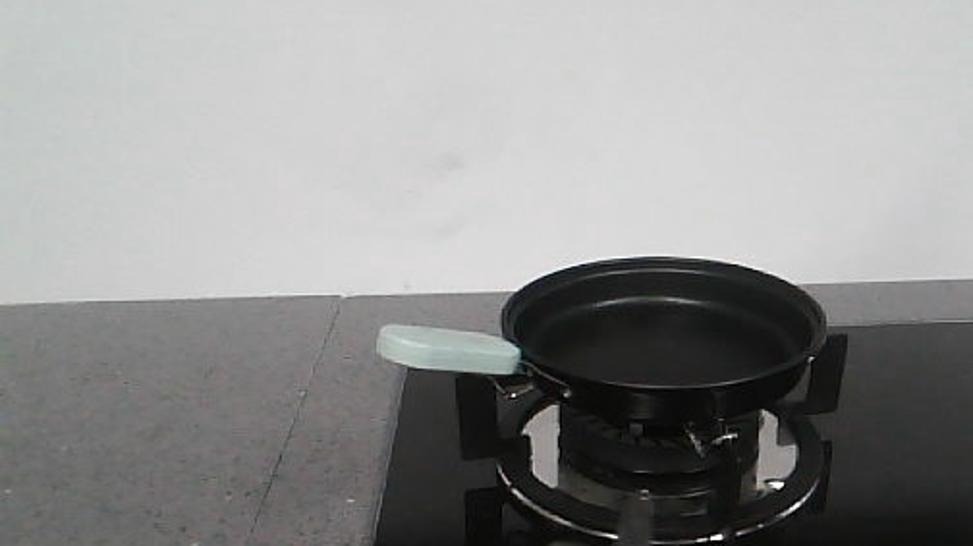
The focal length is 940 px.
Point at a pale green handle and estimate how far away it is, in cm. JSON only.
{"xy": [417, 348], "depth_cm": 38.4}
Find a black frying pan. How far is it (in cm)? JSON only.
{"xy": [649, 338], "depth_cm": 53.3}
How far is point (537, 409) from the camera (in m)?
0.548
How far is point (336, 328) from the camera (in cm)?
69.1
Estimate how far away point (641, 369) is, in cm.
49.5
